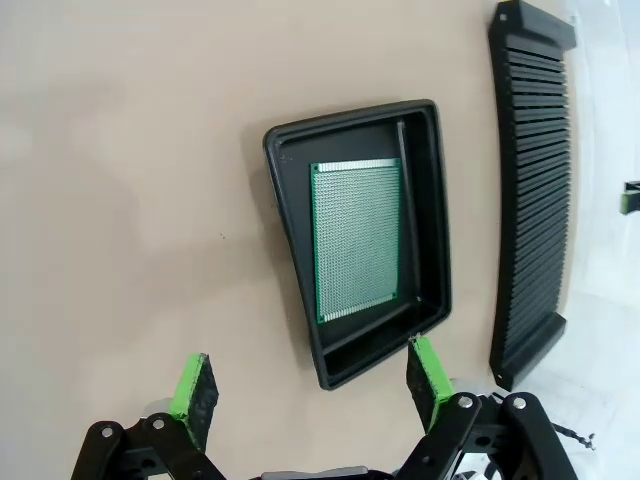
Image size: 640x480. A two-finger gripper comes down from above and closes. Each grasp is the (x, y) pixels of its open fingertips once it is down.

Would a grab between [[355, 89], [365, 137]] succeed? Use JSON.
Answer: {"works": true}

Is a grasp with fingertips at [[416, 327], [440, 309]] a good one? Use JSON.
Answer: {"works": false, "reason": "finger_hits_object"}

